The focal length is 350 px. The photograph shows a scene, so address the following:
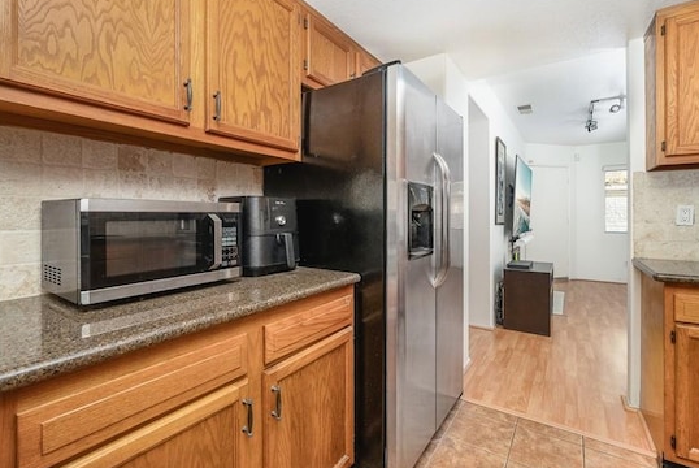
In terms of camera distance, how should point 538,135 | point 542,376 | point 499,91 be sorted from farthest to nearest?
point 538,135 → point 499,91 → point 542,376

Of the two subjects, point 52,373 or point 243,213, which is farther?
point 243,213

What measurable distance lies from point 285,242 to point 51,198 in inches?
32.7

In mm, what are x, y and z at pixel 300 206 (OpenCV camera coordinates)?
(-247, -146, 1789)

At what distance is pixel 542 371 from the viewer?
272cm

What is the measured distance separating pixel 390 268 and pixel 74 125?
4.10 ft

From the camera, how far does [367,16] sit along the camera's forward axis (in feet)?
6.23

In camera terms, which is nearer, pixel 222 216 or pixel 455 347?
pixel 222 216

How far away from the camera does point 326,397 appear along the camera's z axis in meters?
1.44

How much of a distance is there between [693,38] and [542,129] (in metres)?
3.43

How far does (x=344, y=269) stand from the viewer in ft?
5.33

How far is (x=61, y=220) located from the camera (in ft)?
3.43

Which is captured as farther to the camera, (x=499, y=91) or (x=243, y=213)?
(x=499, y=91)

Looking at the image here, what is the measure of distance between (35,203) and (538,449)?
243 centimetres

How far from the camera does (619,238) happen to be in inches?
233

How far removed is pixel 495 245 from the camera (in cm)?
383

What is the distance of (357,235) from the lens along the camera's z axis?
1.58m

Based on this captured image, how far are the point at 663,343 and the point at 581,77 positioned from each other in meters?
2.41

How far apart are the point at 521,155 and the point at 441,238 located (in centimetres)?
458

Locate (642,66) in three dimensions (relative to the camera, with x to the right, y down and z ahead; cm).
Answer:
(181, -103, 212)

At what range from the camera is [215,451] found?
1026 mm

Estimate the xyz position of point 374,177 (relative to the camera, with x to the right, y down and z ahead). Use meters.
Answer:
(0.11, -0.25, 1.52)

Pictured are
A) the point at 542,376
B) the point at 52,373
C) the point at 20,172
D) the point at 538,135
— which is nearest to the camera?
the point at 52,373
